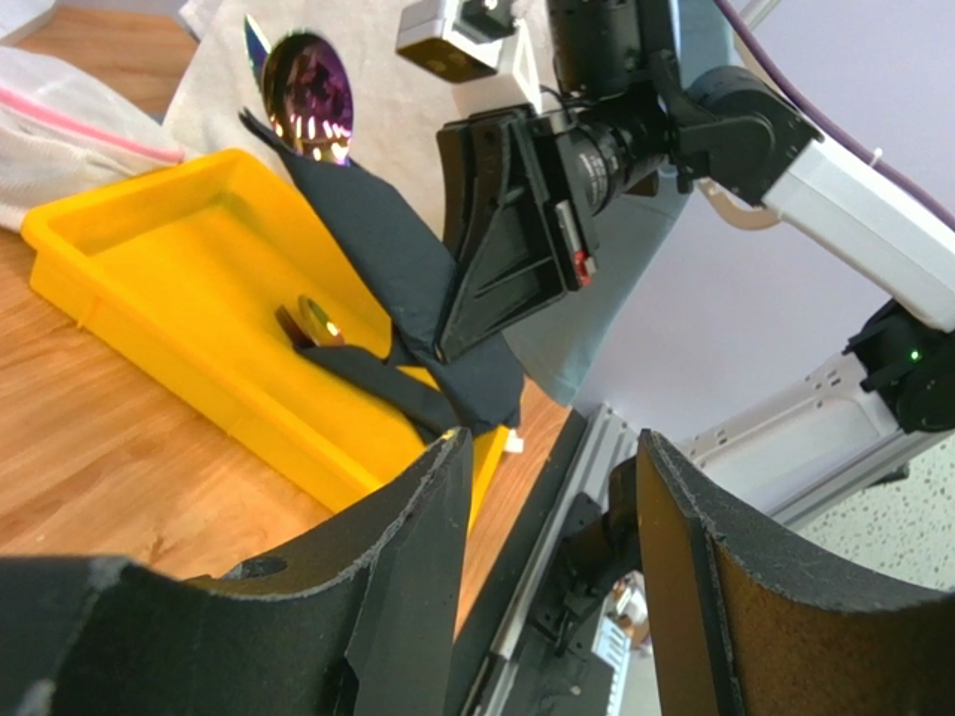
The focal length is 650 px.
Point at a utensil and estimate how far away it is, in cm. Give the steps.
Position in the image: (308, 100)
Edge pixels: (264, 98), (351, 98)
Size in the image = 351 - 264 = 87 px
Real size ≈ 3.3 cm
Depth = focal length * real size / size in the image = 650 * 3.3 / 87 = 24.7 cm
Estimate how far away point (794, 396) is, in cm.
54.1
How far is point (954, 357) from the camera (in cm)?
45.6
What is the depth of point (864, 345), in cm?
51.2
